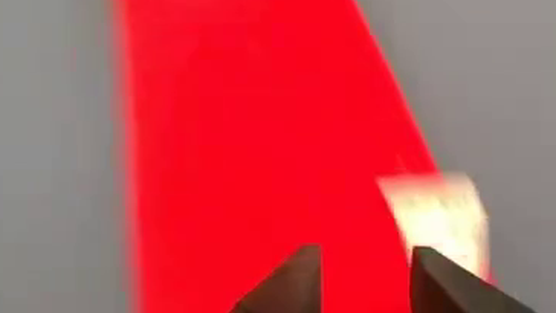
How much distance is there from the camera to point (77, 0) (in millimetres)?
268

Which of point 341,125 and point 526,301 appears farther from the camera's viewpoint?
point 341,125

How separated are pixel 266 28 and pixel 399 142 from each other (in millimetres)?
88

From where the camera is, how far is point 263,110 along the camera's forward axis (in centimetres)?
22.0

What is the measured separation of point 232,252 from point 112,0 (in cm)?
15.5

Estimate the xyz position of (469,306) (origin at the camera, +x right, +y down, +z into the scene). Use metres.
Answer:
(0.030, 0.023, 0.073)

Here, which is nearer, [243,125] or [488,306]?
[488,306]

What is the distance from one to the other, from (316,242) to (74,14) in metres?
0.175

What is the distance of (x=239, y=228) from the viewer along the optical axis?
19.5cm

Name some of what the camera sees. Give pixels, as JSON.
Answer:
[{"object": "tag", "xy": [439, 222]}]

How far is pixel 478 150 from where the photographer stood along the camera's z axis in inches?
7.64

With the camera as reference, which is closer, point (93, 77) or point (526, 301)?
point (526, 301)

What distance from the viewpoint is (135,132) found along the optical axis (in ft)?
0.737

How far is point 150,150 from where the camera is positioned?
0.219 metres

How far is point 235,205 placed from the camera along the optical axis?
0.200 meters

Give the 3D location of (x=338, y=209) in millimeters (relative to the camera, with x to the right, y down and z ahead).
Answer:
(24, 21, 193)

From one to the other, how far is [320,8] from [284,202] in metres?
0.103

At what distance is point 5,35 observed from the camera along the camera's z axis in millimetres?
263
